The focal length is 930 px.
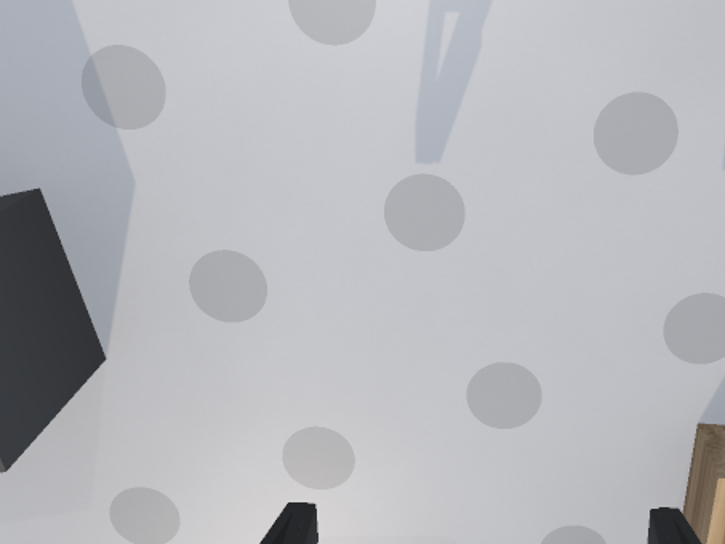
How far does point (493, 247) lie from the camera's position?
167 mm

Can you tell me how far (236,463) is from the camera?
0.191m

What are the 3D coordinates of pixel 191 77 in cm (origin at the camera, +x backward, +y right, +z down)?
(-16.3, -2.9, -3.3)

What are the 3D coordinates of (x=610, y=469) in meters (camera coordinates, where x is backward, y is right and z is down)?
(-0.180, 0.049, 0.039)

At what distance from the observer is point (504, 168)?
0.161 meters

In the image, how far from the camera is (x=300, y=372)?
0.595 feet

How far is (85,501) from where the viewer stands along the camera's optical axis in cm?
19.9

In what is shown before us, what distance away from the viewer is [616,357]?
6.74 inches

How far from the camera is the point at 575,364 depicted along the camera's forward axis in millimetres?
173

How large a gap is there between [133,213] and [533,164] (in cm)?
7.3

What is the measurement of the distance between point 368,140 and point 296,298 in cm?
3.4

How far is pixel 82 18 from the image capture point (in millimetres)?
162

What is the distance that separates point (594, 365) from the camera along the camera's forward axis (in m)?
0.172

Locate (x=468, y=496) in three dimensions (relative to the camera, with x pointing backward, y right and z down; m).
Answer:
(-0.187, 0.021, 0.045)
